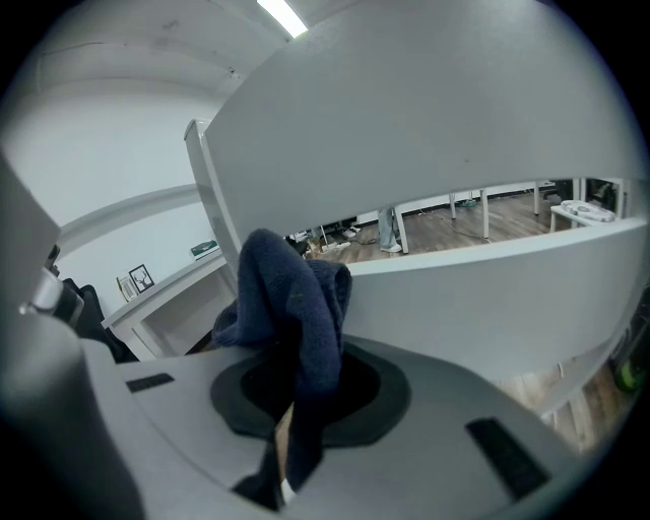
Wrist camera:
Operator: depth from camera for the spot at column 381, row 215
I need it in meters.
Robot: About 1.599 meters.
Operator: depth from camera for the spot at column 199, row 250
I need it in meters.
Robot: About 0.722 meters.
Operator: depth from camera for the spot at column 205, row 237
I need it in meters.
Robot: About 1.422 meters.
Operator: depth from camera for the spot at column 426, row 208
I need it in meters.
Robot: About 2.473 meters.
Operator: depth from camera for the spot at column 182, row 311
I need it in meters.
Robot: About 1.127 meters.
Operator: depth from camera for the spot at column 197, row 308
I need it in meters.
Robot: About 1.255 meters.
